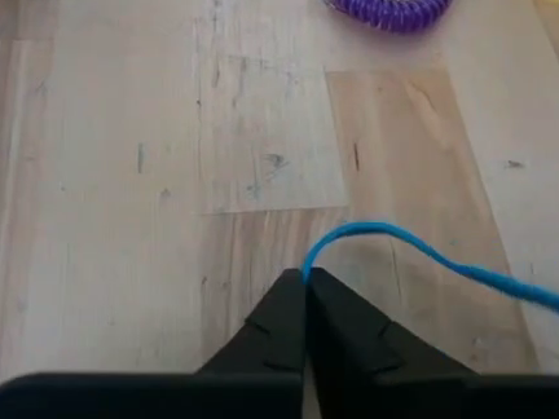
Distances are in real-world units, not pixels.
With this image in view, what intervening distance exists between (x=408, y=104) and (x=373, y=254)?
0.177 feet

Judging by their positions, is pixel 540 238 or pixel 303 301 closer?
pixel 303 301

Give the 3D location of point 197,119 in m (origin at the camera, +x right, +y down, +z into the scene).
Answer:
(-0.025, -0.027, 0.127)

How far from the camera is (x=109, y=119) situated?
0.12 m

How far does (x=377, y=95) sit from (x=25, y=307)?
11.9 cm

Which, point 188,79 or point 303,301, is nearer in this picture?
point 303,301

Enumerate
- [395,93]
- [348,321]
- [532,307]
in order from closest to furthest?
[348,321], [532,307], [395,93]

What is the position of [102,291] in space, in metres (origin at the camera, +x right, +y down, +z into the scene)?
(-0.045, 0.021, 0.105)

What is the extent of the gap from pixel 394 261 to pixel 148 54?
0.10 m

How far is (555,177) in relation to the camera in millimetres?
135

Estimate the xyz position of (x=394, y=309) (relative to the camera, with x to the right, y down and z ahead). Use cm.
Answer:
(3.0, 2.7, 11.3)

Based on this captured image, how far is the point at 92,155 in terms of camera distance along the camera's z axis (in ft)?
0.39

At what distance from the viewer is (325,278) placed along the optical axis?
98 mm

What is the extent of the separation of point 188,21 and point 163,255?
82mm

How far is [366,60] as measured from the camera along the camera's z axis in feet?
0.47

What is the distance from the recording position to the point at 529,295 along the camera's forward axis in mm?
119

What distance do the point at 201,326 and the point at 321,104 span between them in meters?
0.08

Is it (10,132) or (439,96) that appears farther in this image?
(439,96)

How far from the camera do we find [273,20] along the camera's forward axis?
0.15m

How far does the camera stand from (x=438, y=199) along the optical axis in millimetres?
127

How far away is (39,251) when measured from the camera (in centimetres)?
10.7

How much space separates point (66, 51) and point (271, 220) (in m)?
0.09

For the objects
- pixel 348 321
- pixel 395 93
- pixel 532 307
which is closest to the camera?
pixel 348 321
